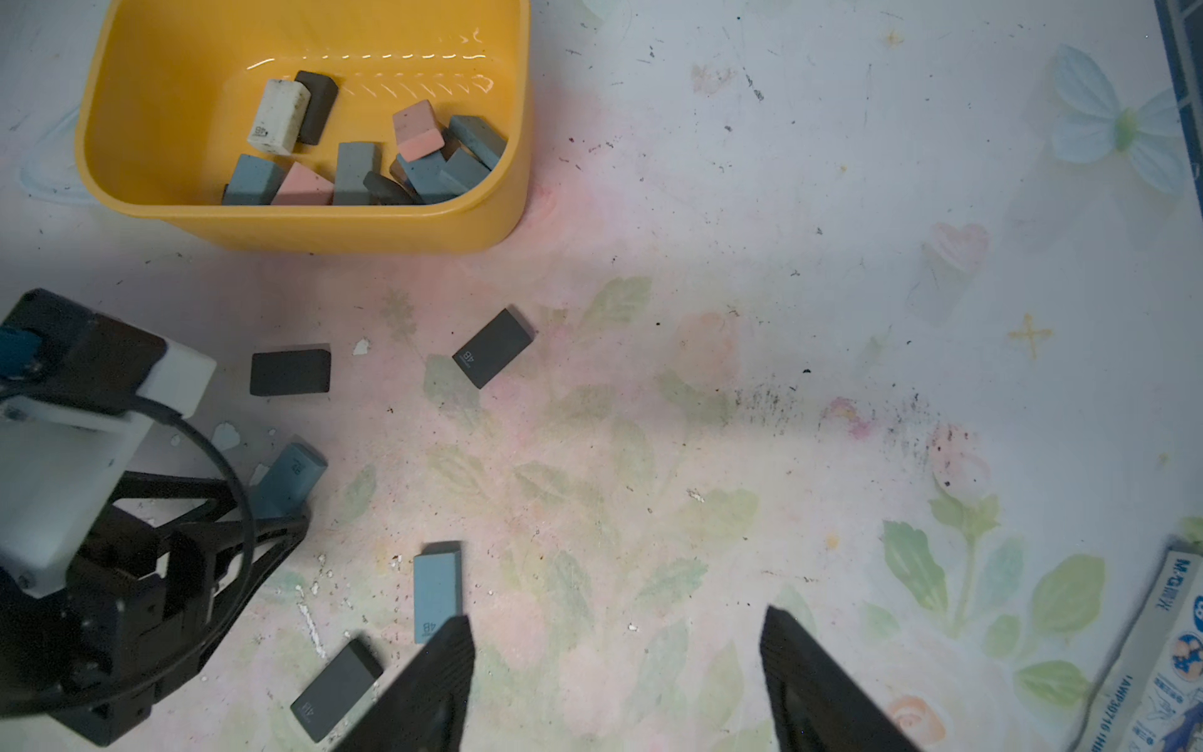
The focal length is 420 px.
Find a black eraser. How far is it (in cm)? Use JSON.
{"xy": [348, 675], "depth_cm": 23.8}
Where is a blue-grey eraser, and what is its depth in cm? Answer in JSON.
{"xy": [436, 568], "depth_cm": 24.4}
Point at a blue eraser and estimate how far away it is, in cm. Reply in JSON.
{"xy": [257, 178], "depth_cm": 27.0}
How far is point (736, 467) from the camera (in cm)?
25.6
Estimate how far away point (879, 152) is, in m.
0.287
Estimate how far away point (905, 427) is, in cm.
25.7
